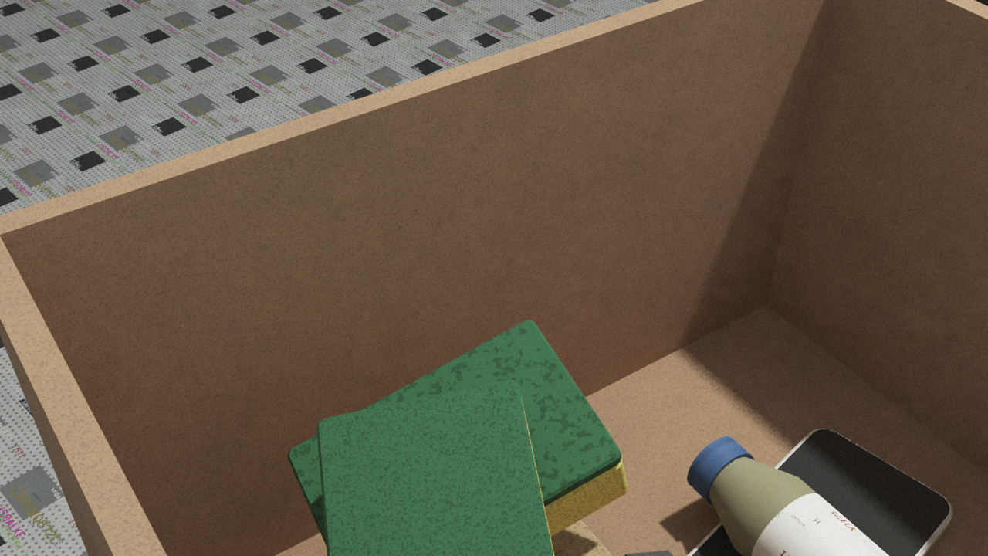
**In this picture, how far from the camera is the bottle @ (771, 507)?**
about 0.466 meters

**Estimate the distance between the camera and the surface at (752, 204).**
about 0.572 meters

**i need the depth for the surface at (181, 249)**
about 0.380 meters

**Please tell me the depth of the surface at (838, 382) as seen from the camera.**
about 0.592 meters

**Estimate how far from the lens the surface at (390, 386) is.**
about 0.486 meters

**What's the z-distance of the surface at (384, 120) from the camera?**
about 0.400 meters

